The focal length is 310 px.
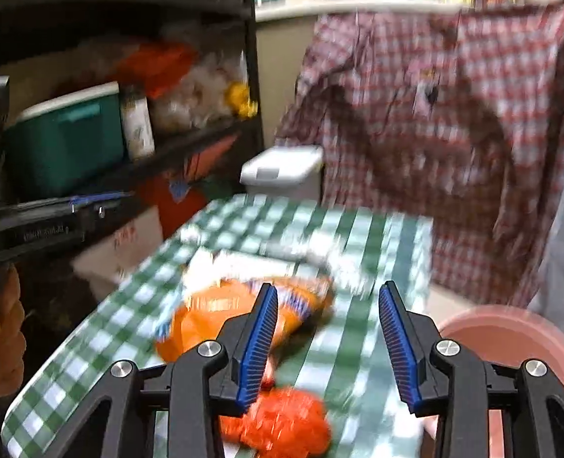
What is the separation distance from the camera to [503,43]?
39.1 cm

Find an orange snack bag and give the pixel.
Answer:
[208,314]

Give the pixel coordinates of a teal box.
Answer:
[69,136]

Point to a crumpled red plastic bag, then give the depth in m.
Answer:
(285, 433), 0.188 m

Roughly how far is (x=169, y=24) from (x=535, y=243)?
1.129 metres

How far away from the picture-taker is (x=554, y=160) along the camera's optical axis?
390 millimetres

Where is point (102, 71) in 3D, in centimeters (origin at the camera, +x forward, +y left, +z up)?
(54.0, 42.7, 34.5)

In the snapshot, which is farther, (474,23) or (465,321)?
(474,23)

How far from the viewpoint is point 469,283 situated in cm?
70.3

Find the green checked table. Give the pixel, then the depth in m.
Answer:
(356, 230), 0.557 m

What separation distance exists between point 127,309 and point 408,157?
29.12 inches

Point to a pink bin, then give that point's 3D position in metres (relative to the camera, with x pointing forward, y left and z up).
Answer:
[516, 339], at (0.337, -0.345, -0.174)

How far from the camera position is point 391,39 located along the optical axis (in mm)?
660

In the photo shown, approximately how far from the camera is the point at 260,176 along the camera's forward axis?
0.812 metres

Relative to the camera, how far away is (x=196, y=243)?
0.571 m

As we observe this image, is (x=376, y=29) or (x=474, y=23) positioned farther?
(x=376, y=29)

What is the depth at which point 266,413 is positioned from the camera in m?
0.210

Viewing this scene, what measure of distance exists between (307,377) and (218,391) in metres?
0.265

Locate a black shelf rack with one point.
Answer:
(94, 7)

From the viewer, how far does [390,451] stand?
0.210 metres

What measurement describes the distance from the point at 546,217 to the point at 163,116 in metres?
0.899

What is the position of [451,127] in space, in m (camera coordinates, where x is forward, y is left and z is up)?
(0.619, -0.398, 0.245)

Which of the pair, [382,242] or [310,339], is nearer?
[310,339]
